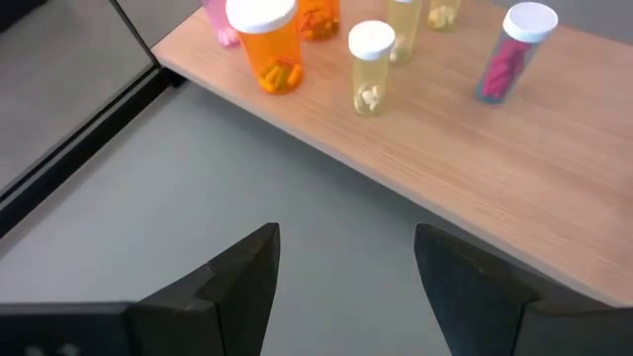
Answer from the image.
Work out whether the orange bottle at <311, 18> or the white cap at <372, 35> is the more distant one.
orange bottle
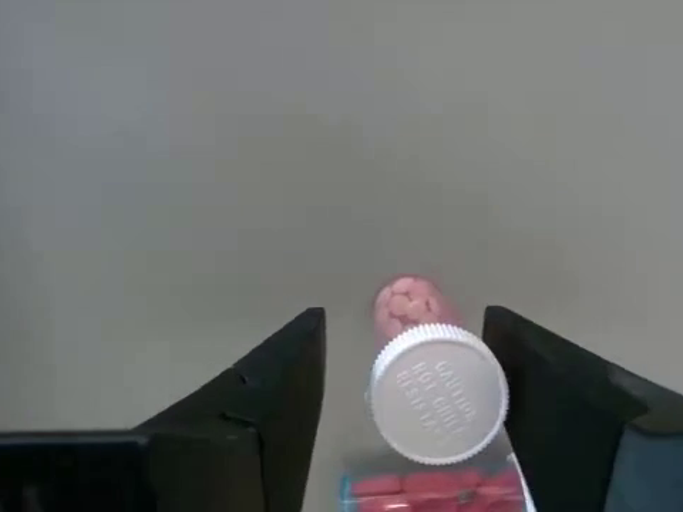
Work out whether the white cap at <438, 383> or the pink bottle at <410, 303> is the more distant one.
pink bottle
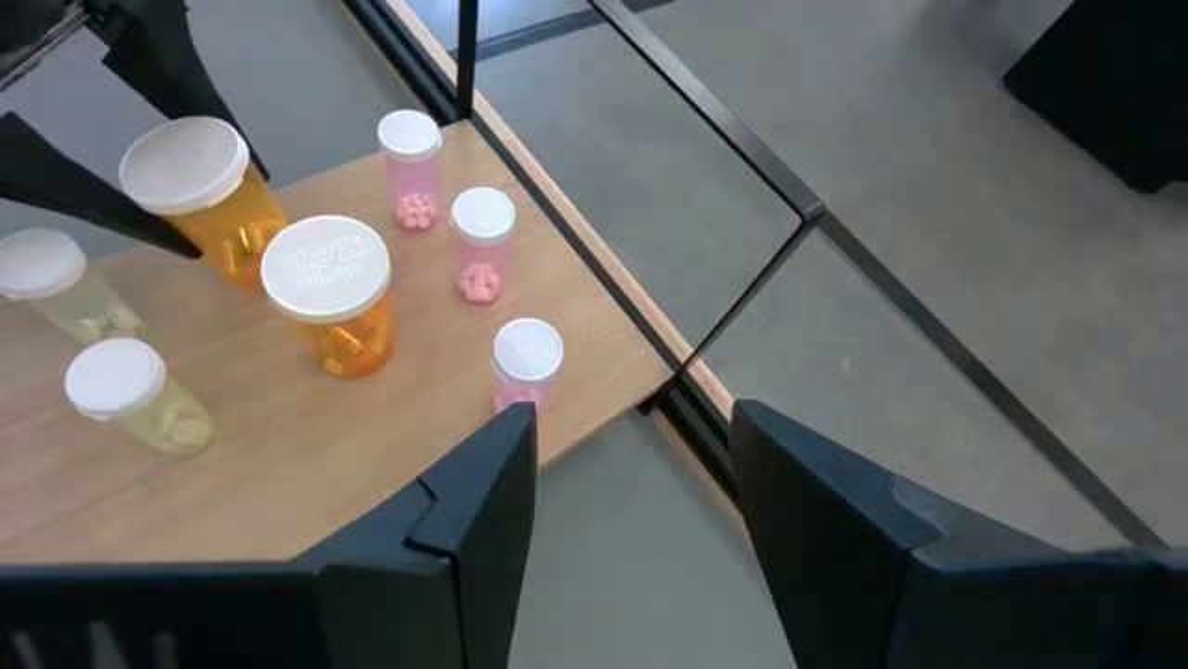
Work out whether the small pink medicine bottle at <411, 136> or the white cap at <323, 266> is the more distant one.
small pink medicine bottle
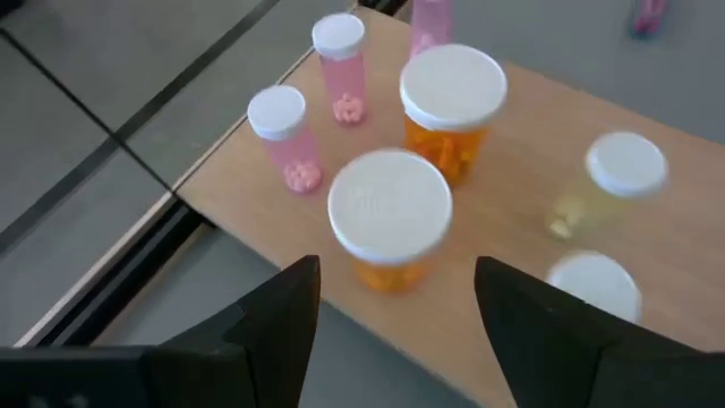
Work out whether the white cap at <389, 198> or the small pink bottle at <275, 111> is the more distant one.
small pink bottle
